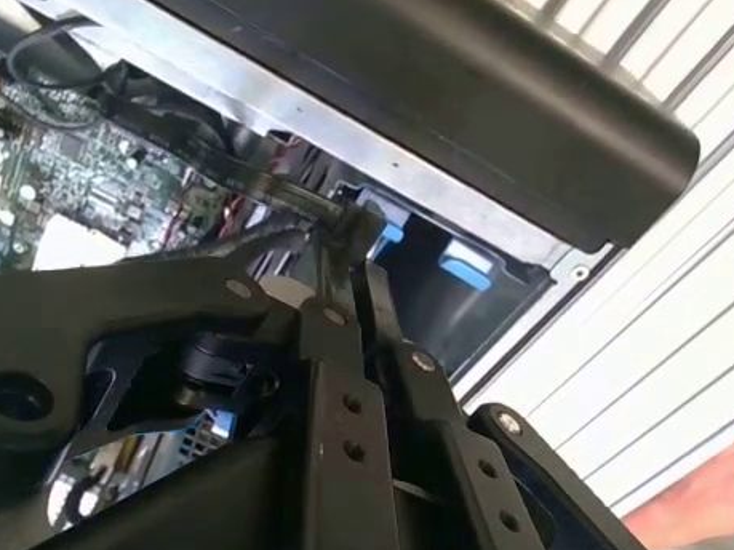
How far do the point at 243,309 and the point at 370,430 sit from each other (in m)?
0.034

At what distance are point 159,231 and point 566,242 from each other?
0.245 meters

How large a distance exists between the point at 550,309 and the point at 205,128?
0.203 meters

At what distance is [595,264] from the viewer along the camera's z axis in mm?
182

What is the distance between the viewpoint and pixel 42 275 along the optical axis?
0.086 m

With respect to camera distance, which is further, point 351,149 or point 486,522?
point 351,149

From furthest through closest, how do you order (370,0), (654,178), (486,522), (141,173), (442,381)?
(141,173), (654,178), (370,0), (442,381), (486,522)

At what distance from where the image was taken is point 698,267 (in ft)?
1.213

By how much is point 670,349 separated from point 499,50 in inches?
12.16

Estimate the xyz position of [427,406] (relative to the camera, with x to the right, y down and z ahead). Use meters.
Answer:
(0.011, 0.023, 0.111)

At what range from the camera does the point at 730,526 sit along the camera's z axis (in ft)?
2.000

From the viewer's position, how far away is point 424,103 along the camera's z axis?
6.21 inches

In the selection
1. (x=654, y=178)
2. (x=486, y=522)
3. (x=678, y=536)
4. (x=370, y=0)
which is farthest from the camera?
(x=678, y=536)

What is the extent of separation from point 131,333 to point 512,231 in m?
0.116

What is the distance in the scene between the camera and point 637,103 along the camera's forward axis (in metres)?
0.165

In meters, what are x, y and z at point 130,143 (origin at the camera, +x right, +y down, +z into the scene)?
(-0.123, -0.069, 0.323)

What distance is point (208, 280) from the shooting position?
0.352 ft

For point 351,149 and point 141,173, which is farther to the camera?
point 141,173

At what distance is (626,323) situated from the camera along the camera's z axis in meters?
0.393

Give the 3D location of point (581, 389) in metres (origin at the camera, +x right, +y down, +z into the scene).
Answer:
(0.140, 0.075, 0.423)

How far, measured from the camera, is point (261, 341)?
0.110 metres

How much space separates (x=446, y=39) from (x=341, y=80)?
0.026 meters

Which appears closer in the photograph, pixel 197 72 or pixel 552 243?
pixel 197 72
